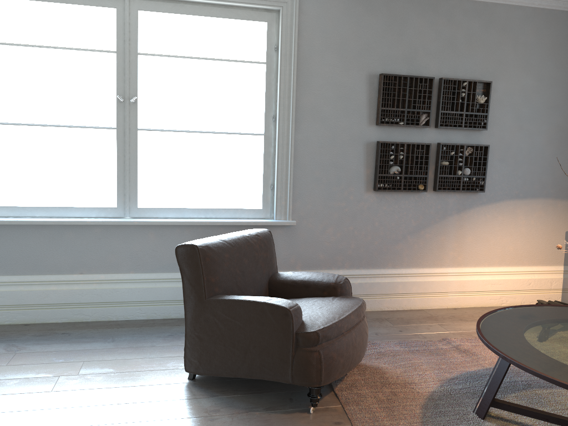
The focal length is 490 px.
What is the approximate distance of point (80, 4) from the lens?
140 inches

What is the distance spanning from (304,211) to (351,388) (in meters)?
1.64

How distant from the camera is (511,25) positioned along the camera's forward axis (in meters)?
4.25

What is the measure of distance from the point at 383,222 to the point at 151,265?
194 centimetres

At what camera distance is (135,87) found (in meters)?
3.69

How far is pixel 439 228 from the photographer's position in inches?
170

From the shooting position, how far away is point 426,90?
4082mm

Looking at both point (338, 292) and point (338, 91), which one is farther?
point (338, 91)

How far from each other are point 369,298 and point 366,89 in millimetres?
1747

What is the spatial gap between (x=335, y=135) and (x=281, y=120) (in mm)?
465

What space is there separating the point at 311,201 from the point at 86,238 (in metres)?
1.76

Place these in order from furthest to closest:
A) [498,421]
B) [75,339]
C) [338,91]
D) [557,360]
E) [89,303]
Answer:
[338,91] > [89,303] > [75,339] > [498,421] > [557,360]

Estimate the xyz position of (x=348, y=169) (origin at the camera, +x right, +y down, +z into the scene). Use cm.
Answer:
(53, -33, 407)

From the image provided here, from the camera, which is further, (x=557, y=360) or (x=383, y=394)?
(x=383, y=394)

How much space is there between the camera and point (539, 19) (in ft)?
14.1

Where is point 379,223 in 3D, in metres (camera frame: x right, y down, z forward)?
(0.81, 0.11, 4.18)

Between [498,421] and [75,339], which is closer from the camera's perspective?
[498,421]

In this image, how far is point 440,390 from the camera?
2733 millimetres

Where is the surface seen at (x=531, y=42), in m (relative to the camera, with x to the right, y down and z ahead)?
(2.16, -1.46, 4.30)

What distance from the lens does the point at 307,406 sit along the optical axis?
2536 millimetres

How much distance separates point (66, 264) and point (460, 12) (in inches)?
148

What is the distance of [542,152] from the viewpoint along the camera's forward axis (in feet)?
14.6

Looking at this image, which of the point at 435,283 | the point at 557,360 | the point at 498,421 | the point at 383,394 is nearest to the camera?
the point at 557,360
